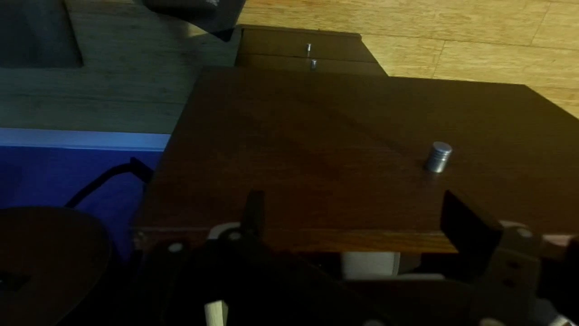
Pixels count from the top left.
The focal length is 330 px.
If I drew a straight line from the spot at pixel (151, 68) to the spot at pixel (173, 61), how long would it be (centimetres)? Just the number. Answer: 7.7
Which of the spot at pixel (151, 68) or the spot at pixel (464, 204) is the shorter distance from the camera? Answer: spot at pixel (464, 204)
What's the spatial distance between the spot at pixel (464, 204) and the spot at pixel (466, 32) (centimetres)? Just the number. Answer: 108.5
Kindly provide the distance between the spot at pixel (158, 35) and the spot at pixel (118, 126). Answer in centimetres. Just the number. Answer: 37.6
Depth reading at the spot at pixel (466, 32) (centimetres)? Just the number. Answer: 102.4
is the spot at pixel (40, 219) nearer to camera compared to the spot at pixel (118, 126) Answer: yep
